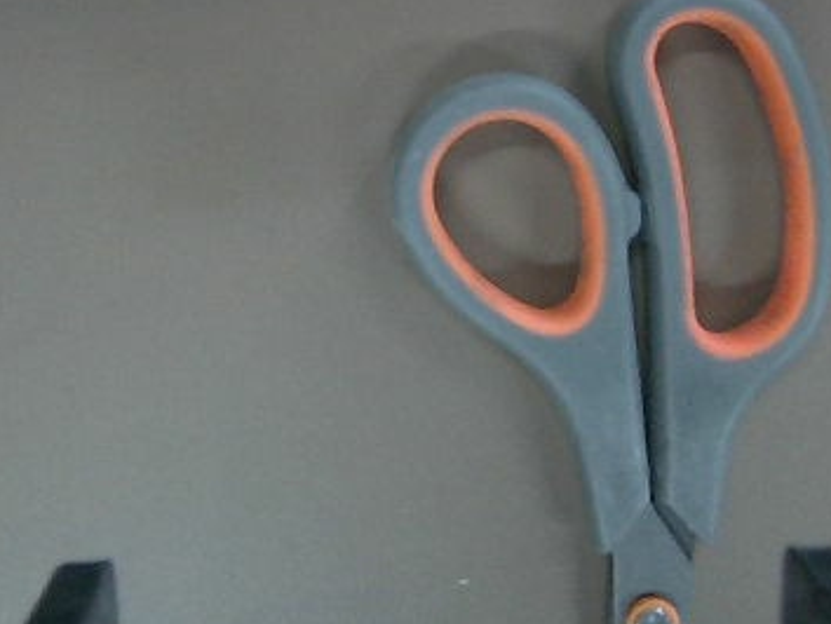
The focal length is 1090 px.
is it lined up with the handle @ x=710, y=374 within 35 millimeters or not No.
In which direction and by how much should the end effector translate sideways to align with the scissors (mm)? Best guess: 41 millimeters to the right.
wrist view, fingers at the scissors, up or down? The gripper should go up.
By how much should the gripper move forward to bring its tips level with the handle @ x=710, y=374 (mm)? Looks like 41 millimeters.
